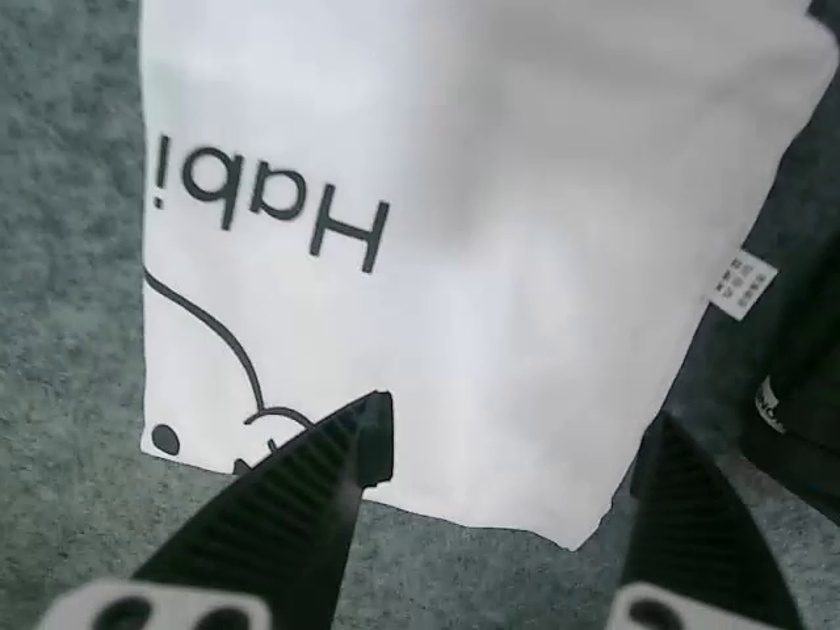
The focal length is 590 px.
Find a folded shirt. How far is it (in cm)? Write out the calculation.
Position in the image: (433, 197)
Endpoints: (148, 274), (721, 274)
Size in the image = 721 - 148 = 573 px
Actual size ≈ 16.8 cm
Depth = focal length · actual size / size in the image = 590 · 16.8 / 573 = 17.3 cm
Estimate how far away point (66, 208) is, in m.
0.168
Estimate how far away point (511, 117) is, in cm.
15.3
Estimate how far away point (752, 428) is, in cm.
18.5
